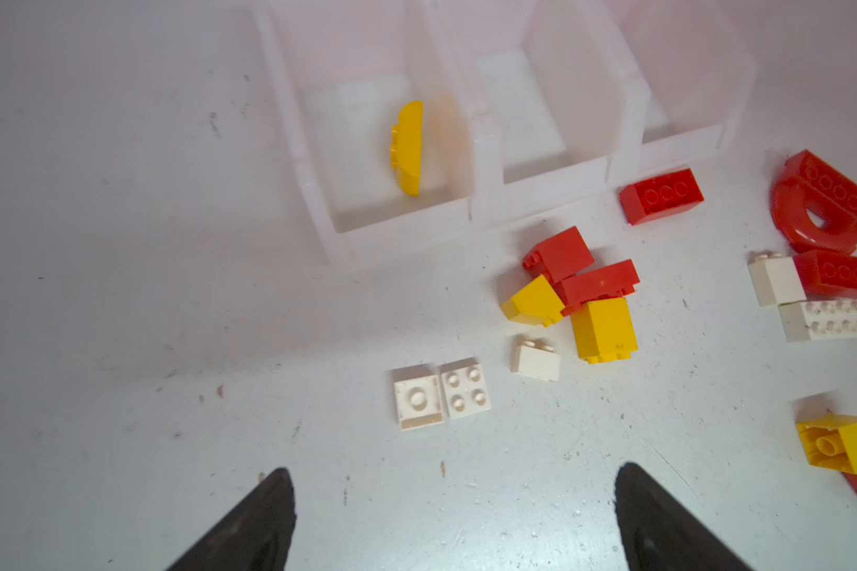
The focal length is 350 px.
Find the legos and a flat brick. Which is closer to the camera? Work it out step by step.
Legos: pixel (603, 330), depth ≈ 26.4 cm
Flat brick: pixel (660, 195), depth ≈ 31.1 cm
Compare the depths: 26.4 < 31.1
Closer to the camera: legos
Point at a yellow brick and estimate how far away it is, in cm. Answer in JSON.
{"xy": [846, 443], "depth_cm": 27.0}
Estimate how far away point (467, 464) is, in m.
0.258
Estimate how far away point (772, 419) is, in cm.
29.9
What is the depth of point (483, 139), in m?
0.231
